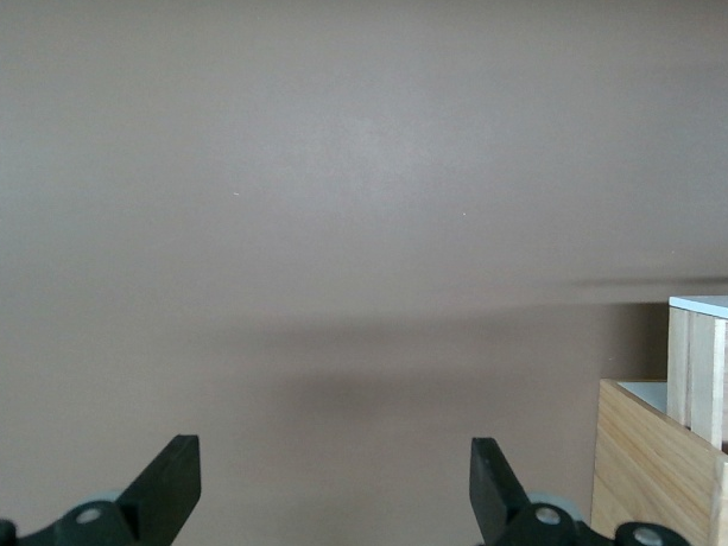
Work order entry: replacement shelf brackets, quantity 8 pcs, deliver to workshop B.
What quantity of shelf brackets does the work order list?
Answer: 8 pcs
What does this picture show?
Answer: It shows a mostly bare, grayish-beige surface with two black gripper fingers at the bottom and part of a light wooden object at the lower right.
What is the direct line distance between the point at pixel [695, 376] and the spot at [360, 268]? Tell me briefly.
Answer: Approximately 35.5 cm.
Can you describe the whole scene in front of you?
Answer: Most of the view is a plain, grayish-beige surface with soft shadows across its lower half. My two black gripper fingers reach in from the bottom edge, and nothing is held between them. At the lower right is part of a light wood-grained structure with a pale-topped piece standing above it.
